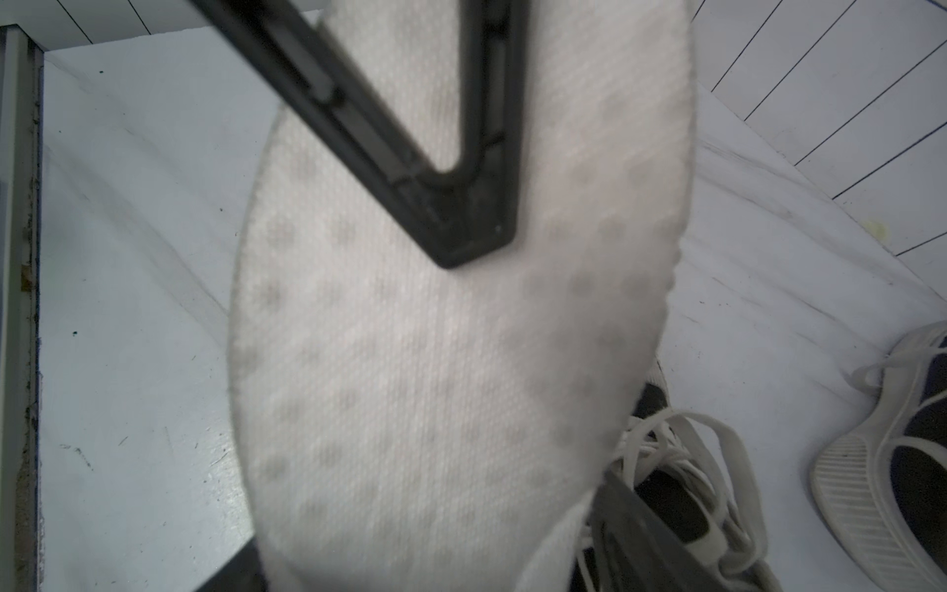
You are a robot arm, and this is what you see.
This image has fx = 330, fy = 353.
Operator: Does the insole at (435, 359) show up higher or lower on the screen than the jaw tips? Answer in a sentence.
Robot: The insole at (435, 359) is higher in the image.
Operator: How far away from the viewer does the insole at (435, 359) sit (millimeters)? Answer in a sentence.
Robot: The estimated depth of the insole at (435, 359) from the camera is 59 mm.
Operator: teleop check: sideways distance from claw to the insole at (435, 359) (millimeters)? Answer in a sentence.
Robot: Seen from the wrist camera, the insole at (435, 359) is offset from the fingertips by 5 mm left.
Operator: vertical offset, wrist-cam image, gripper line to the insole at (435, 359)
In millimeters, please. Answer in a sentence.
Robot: From the hand camera's perspective, the insole at (435, 359) is offset from the gripper centerline by 52 mm up.
